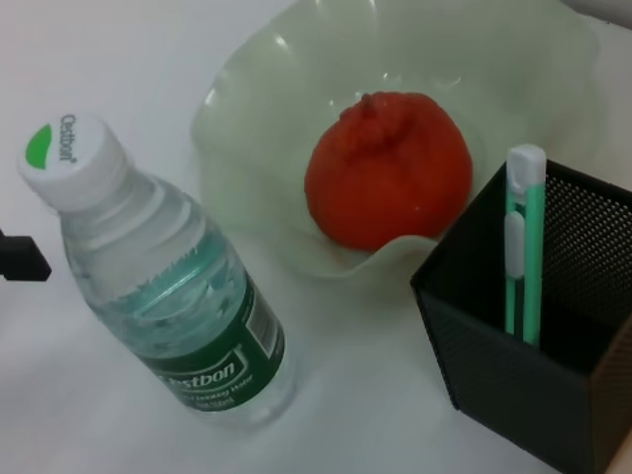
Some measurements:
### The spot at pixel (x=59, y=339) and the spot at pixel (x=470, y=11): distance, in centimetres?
Best guess: 30 cm.

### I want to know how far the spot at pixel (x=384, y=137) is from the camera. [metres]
Maybe 0.40 m.

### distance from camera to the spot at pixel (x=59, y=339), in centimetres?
It's 46 cm away.

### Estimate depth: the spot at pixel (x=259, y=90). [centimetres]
Estimated at 48 cm.

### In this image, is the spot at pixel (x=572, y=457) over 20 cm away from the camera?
yes

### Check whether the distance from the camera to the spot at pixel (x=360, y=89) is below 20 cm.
no

